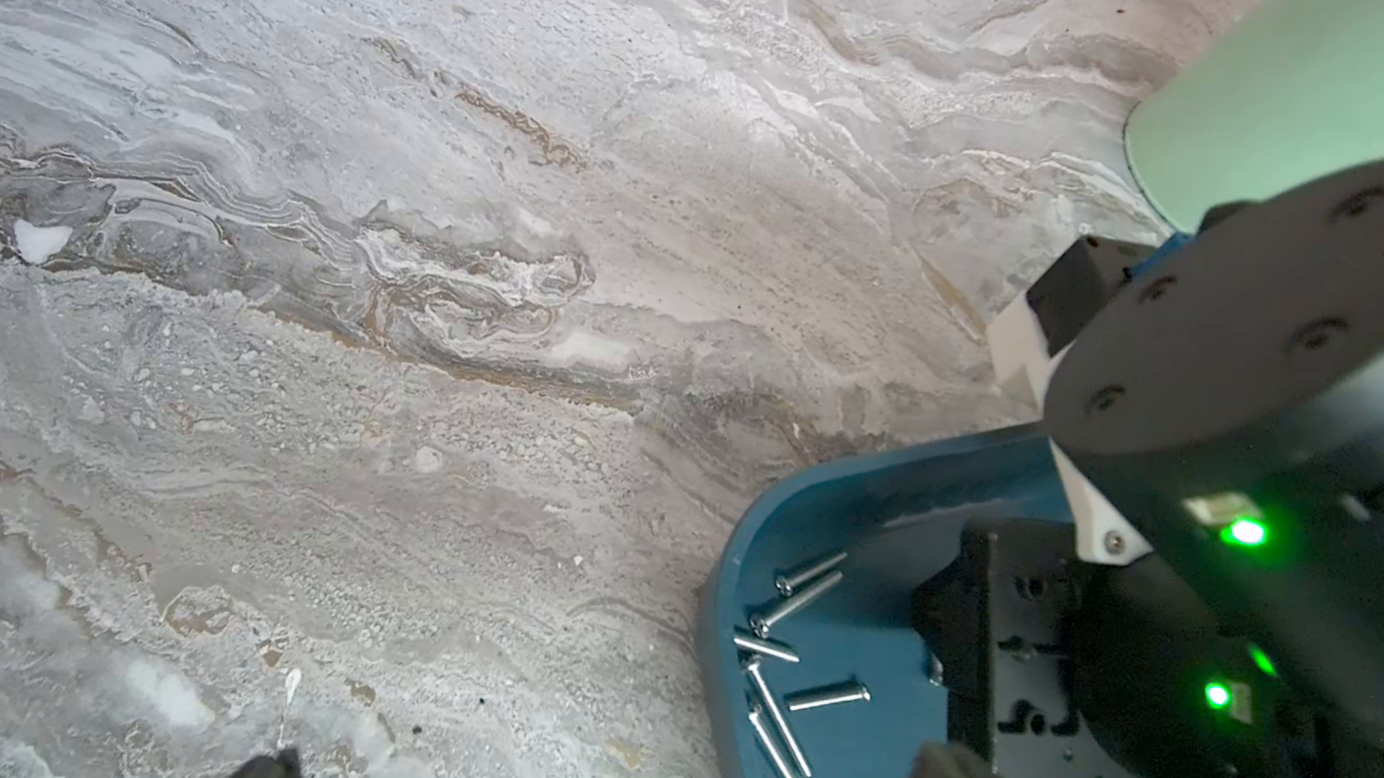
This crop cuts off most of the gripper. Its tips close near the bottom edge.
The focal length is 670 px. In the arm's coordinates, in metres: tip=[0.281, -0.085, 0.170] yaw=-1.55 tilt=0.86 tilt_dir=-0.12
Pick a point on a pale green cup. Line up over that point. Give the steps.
Pale green cup: at (1378, 38)
Spot straight below the gripper: (537, 714)
Error right in the image ≈ 0.329 m
Error up in the image ≈ 0.240 m
Image right, in the arm's axes = (cos(yaw), sin(yaw)) = (cos(-1.55), sin(-1.55)) = (0.021, -1.000)
Image up, in the arm's axes = (-sin(yaw), cos(yaw)) = (1.000, 0.021)
Move = error right · image right + error up · image up = 0.329 · (0.021, -1.000) + 0.240 · (1.000, 0.021) = (0.247, -0.324) m
New position = tip + move = (0.281, -0.085) + (0.247, -0.324) = (0.528, -0.409) m
Distance to move = √(0.247² + (-0.324)²) = 0.407 m
Lined up already (within 0.02 m)? 0.407 ≥ 0.02, so no
